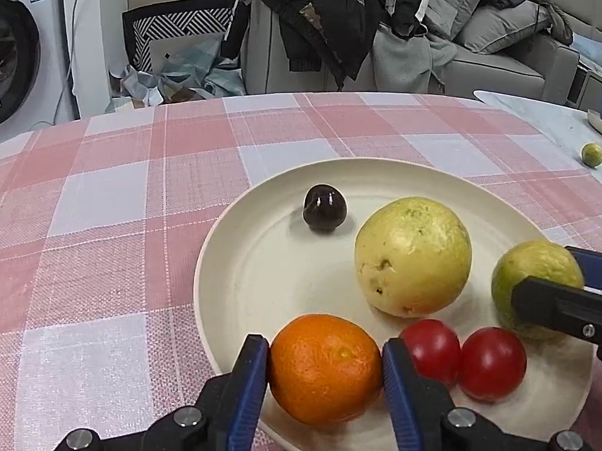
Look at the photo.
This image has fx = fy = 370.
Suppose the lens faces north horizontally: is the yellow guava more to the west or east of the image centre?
East
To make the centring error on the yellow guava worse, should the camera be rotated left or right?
Left
